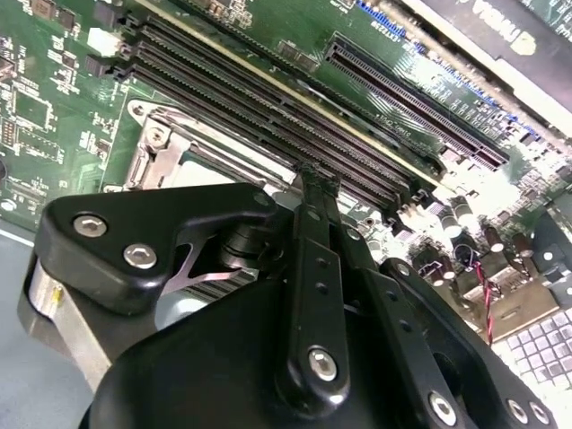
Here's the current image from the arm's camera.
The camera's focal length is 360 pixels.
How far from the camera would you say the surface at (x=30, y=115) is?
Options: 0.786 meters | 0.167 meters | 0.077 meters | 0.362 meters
0.167 meters
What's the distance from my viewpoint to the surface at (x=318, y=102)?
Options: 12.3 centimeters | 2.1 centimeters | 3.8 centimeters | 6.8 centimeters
12.3 centimeters
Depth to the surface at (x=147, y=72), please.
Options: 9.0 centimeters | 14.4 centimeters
14.4 centimeters
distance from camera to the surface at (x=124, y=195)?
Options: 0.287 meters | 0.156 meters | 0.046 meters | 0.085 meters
0.085 meters
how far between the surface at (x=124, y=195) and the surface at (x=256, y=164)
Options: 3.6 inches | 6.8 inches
3.6 inches
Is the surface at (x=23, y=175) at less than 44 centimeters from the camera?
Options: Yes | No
Yes
